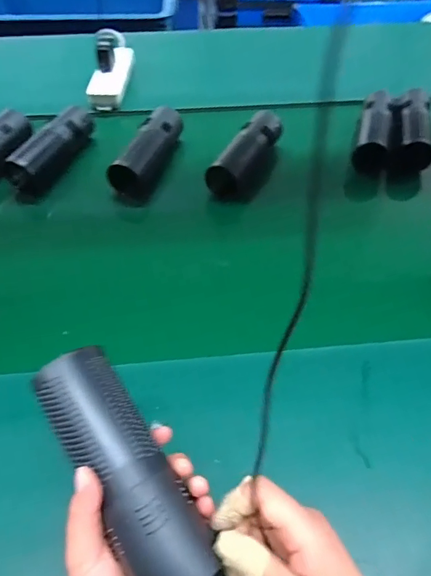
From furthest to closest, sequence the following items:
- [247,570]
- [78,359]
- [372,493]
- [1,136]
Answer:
[1,136], [372,493], [78,359], [247,570]

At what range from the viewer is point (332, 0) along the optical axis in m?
1.679

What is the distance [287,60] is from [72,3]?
70.9 centimetres

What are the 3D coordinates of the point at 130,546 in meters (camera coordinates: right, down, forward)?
(-0.050, 0.150, 0.259)

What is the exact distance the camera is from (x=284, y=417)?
1.374 ft

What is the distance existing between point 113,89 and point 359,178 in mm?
464

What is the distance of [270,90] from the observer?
128.9 centimetres

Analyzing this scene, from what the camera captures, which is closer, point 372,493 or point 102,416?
point 102,416

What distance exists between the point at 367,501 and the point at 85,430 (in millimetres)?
269

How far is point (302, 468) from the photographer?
406 mm

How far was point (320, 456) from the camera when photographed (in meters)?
0.410

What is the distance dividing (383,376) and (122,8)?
146.3 centimetres

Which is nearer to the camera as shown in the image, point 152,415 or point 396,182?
point 152,415

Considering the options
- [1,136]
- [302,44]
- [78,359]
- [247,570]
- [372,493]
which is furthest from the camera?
[302,44]

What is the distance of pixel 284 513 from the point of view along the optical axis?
27.1cm

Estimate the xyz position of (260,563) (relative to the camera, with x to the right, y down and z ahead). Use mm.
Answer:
(27, 164, 265)

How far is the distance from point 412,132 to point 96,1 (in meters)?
1.193

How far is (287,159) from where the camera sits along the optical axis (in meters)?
0.747

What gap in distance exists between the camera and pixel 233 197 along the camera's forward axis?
65.7cm

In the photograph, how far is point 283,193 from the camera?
74.1 cm

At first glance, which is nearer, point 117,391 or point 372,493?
point 117,391

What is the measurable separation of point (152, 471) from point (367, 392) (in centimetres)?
26.1

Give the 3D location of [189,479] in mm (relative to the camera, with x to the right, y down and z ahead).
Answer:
(-17, 122, 284)
